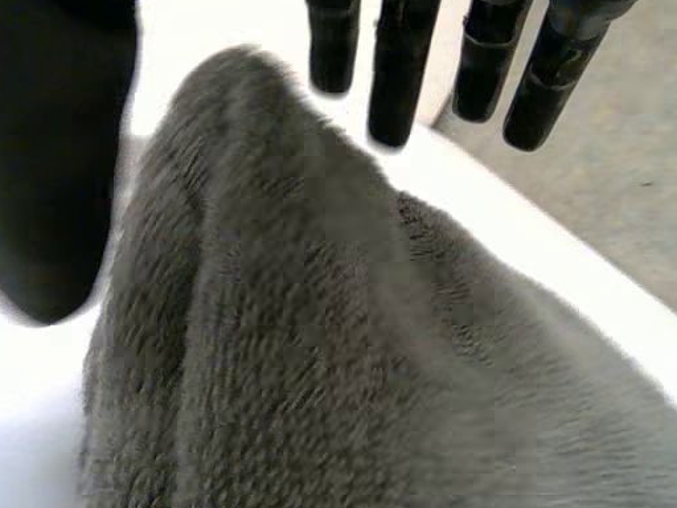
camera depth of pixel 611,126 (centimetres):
68
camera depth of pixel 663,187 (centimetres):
63
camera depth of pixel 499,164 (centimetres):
81
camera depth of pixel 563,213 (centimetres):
72
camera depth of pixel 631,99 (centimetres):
66
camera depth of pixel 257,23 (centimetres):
69
